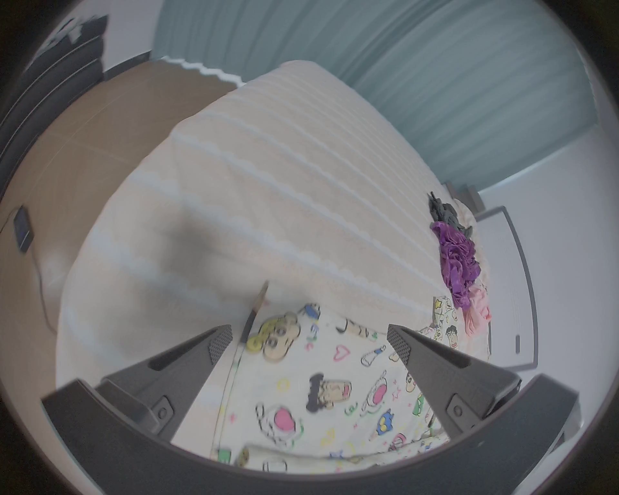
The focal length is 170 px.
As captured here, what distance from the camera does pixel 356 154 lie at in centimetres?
35.9

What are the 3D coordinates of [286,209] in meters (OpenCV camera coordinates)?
(-0.027, -0.047, 0.203)

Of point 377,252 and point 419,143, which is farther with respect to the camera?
point 419,143

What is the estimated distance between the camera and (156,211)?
0.125 metres

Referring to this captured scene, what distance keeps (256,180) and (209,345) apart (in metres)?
0.183

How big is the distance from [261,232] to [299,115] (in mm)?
295

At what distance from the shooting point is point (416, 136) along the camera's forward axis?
102.3 centimetres

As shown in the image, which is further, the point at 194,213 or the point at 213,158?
the point at 213,158

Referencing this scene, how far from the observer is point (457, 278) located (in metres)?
0.427

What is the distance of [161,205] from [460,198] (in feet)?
6.968

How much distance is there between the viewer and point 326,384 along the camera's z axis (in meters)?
0.152

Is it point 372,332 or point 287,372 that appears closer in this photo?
point 287,372

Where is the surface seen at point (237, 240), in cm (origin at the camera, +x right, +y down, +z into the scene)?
(-7.1, -0.6, 15.9)

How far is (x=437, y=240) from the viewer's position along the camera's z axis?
0.490m

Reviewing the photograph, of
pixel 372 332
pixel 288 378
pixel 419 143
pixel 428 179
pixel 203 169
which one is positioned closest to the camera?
pixel 288 378

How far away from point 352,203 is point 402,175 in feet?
1.226

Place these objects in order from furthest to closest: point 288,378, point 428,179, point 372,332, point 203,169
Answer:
point 428,179 > point 372,332 > point 203,169 > point 288,378

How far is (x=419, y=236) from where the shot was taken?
401 mm

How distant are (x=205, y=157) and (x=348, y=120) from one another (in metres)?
0.457

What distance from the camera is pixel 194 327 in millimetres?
115

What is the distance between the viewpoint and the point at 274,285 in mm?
162

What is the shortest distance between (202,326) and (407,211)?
486mm

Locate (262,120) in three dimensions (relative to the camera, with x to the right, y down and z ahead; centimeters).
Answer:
(-7.9, -21.6, 23.7)
